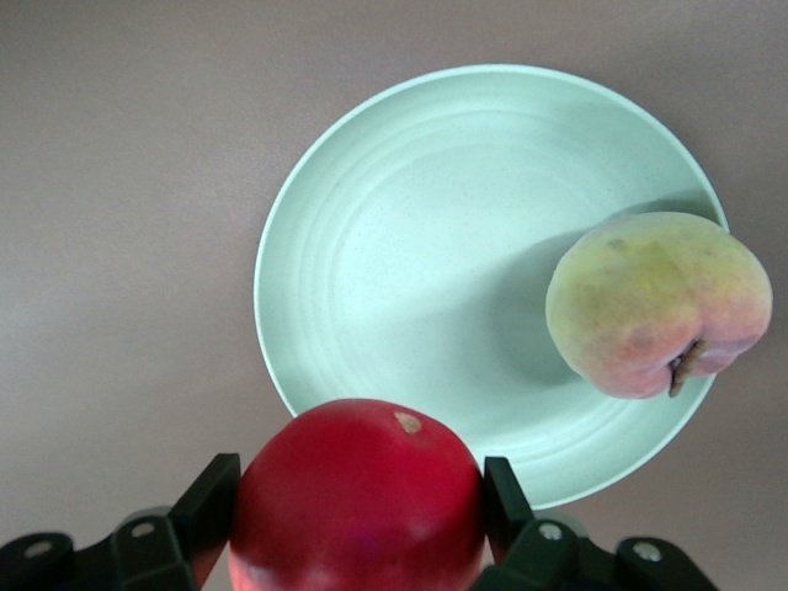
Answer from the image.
Q: The peach — how wide is it in reality? Tell me briefly.
A: Roughly 7.9 cm.
Q: Which of the green plate and the pomegranate is at the front, depth-wise? Tell me briefly.
A: Pretty sure it's the pomegranate.
